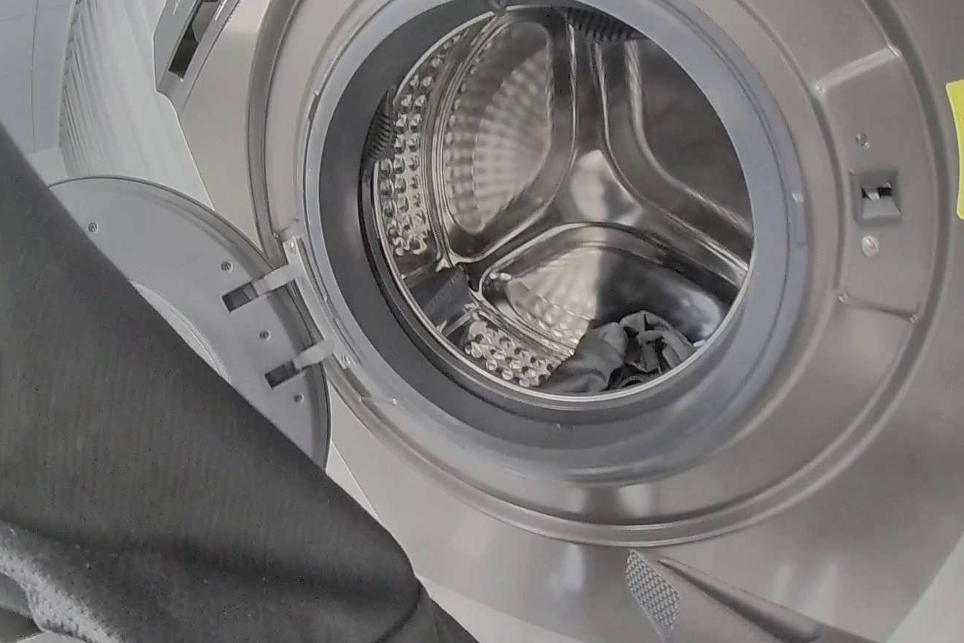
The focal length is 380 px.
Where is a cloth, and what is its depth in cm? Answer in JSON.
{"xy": [623, 354], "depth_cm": 36.8}
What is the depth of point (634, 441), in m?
0.219
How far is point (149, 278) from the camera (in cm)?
26.8
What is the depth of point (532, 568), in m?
0.352
